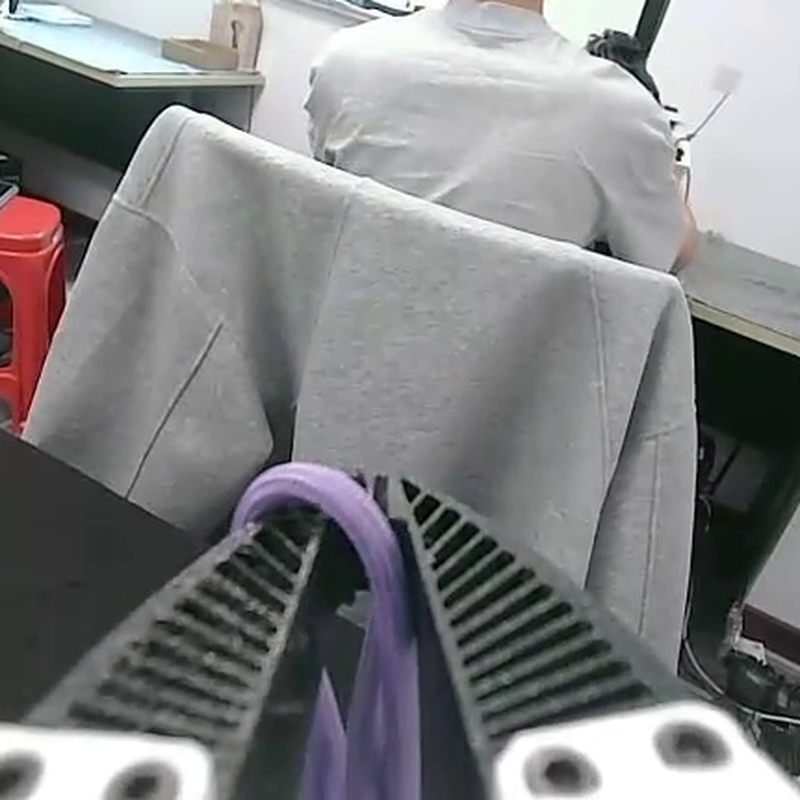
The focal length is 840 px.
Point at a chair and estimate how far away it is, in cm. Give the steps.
Location: (348, 355)
Edge pixels: (76, 282), (692, 495)
Span in the image = sqrt((692 - 76)^2 + (495 - 282)^2) = 652 px
Actual span: about 53.5 cm
Depth = focal length * actual span / span in the image = 840 * 53.5 / 652 = 68.9 cm
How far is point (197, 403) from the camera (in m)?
0.711
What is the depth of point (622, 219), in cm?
86.0
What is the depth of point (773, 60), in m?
1.711
